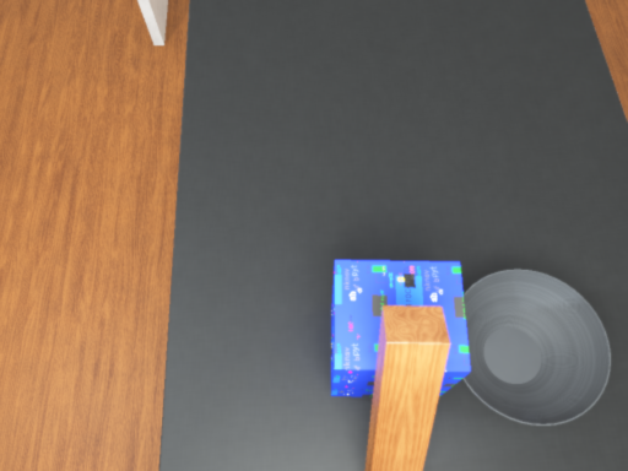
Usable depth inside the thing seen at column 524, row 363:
0.055 m
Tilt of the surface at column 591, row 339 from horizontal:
57 degrees
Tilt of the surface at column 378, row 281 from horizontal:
0 degrees
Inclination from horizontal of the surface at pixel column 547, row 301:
50 degrees
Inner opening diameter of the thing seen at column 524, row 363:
0.153 m
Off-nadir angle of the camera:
25 degrees
